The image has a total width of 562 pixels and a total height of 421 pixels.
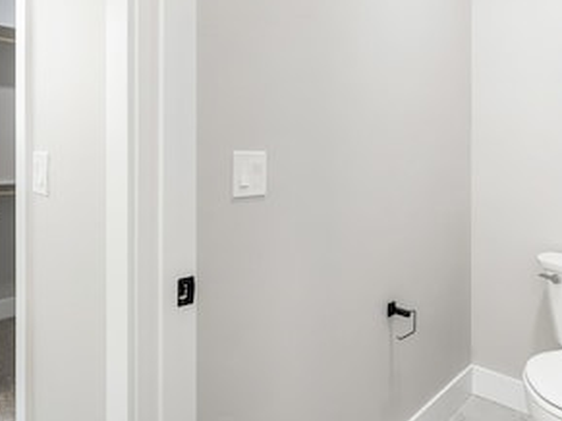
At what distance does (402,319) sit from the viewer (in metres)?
1.75

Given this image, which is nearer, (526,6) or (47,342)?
(47,342)

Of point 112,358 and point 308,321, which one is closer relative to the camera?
point 112,358

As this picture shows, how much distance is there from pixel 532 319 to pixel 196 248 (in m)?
1.79

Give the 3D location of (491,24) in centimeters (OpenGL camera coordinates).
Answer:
(96, 88, -204)

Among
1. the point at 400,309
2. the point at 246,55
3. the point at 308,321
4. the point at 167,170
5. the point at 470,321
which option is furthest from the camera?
the point at 470,321

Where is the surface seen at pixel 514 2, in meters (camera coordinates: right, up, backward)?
(1.03, 0.94, -1.97)

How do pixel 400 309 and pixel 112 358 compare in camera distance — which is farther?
pixel 400 309

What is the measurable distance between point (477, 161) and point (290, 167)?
1342mm

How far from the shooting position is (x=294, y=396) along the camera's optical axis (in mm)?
1288

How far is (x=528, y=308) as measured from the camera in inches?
83.9

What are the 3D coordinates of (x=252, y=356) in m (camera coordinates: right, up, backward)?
(-0.08, -0.34, -1.14)

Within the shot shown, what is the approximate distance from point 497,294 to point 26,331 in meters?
1.96

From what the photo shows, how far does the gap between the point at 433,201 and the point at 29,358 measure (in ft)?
5.08

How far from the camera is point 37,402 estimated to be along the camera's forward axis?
4.14 ft

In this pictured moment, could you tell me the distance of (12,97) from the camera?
9.75 ft

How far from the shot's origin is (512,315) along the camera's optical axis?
2.18 meters

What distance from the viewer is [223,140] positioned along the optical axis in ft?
3.26

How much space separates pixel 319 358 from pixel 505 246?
48.7 inches

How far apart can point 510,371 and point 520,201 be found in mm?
780

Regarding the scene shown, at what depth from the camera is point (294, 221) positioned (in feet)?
3.98

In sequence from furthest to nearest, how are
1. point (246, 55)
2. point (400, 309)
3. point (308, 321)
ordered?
1. point (400, 309)
2. point (308, 321)
3. point (246, 55)

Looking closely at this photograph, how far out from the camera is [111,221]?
845 mm
